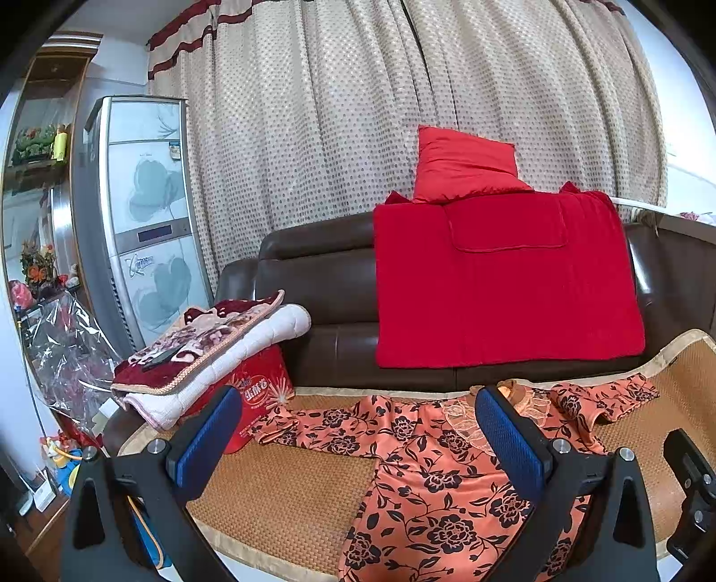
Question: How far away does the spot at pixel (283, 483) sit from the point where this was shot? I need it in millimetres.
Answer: 441 mm.

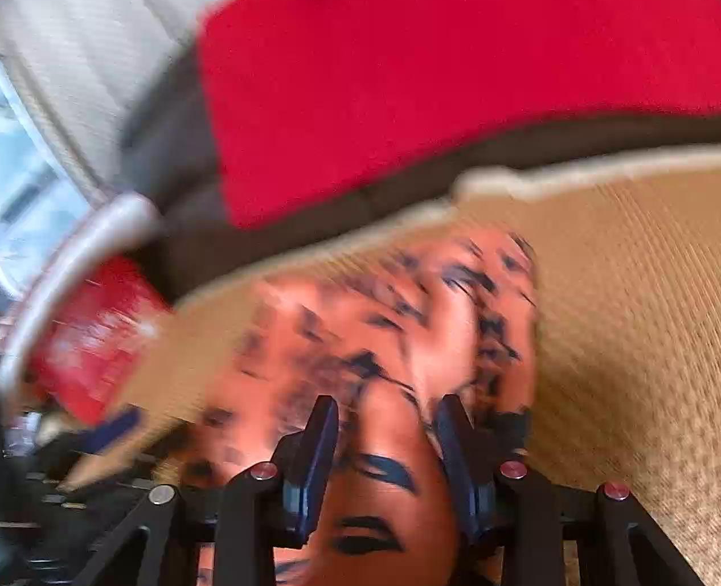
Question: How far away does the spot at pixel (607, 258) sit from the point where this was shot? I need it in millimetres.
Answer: 181 mm.

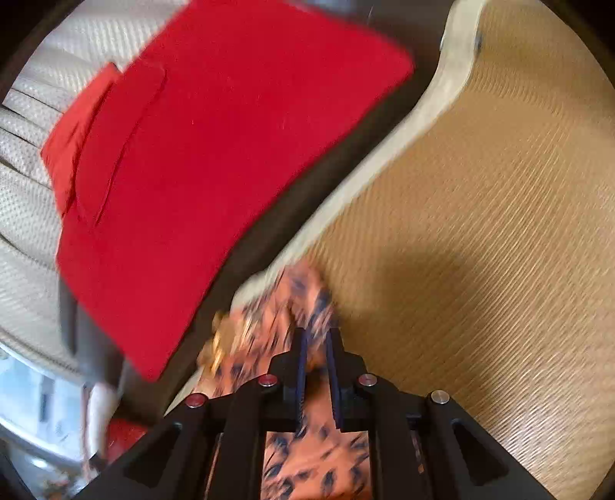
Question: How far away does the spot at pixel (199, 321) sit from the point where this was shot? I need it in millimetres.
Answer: 418 mm.

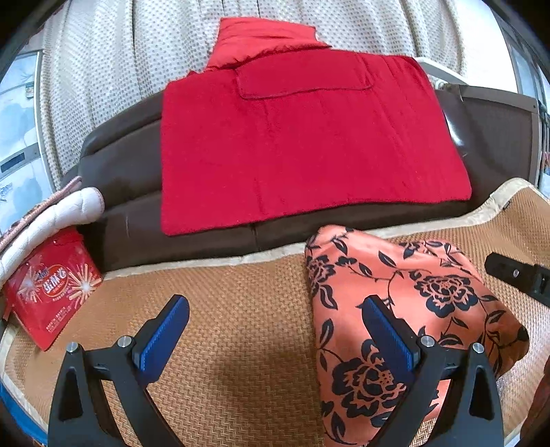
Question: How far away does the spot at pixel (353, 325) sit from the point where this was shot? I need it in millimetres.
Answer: 170 mm.

